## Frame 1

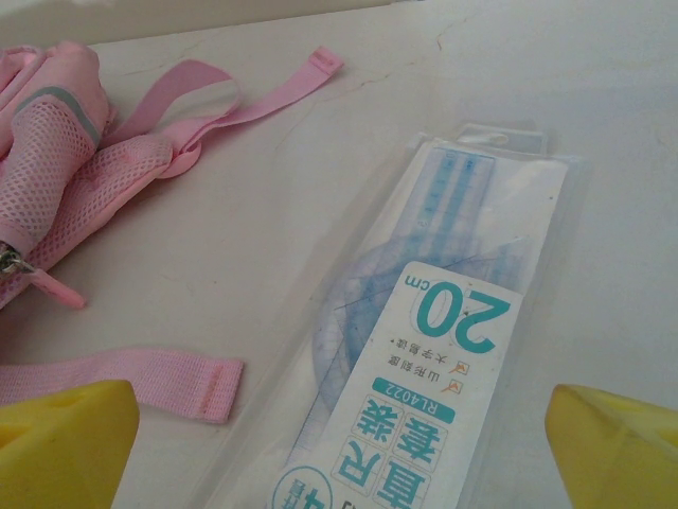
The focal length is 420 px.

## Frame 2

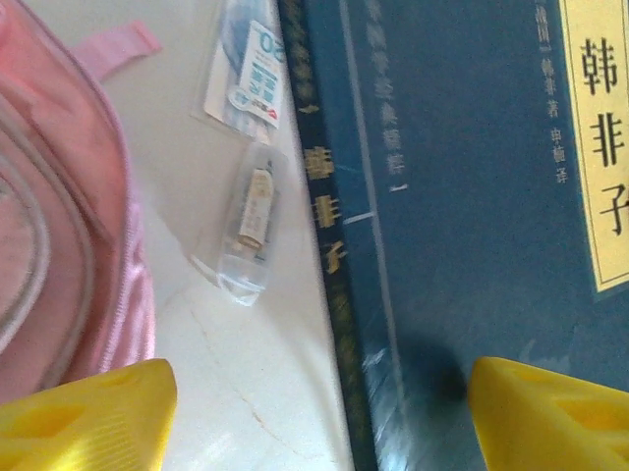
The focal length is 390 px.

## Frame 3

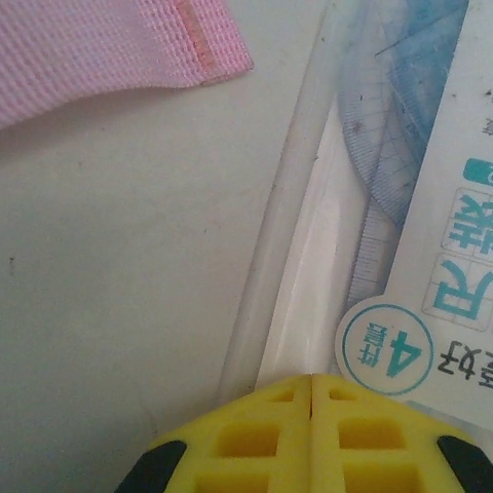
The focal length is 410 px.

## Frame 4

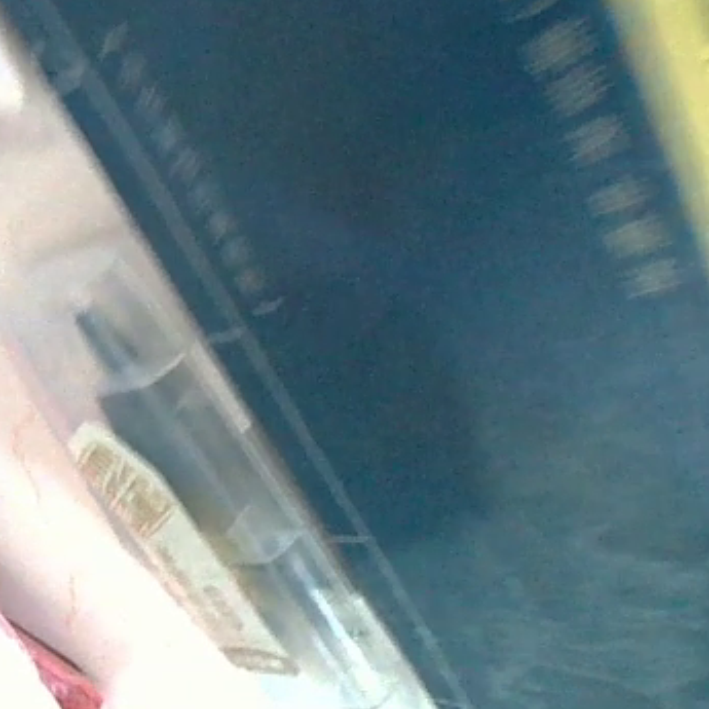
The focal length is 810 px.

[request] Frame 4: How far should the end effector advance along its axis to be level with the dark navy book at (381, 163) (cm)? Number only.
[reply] 3.0
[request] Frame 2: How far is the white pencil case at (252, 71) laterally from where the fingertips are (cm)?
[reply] left: 6.6
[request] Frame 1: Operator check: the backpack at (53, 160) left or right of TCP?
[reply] left
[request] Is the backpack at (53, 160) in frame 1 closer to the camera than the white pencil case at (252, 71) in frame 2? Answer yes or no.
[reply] Yes.
